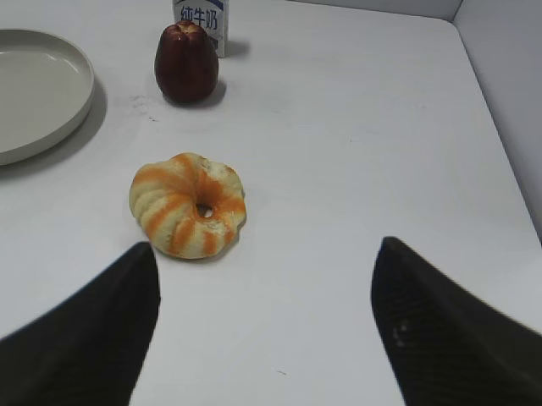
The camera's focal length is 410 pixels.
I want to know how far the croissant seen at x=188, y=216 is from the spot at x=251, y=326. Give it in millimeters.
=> 102 millimeters.
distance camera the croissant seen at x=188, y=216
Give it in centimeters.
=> 34.6 centimeters.
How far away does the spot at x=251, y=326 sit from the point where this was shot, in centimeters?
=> 32.5 centimeters.
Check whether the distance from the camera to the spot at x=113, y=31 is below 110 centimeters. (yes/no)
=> Yes.
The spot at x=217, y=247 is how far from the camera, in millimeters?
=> 350 millimeters.
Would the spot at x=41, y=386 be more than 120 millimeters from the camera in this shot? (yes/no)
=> No.
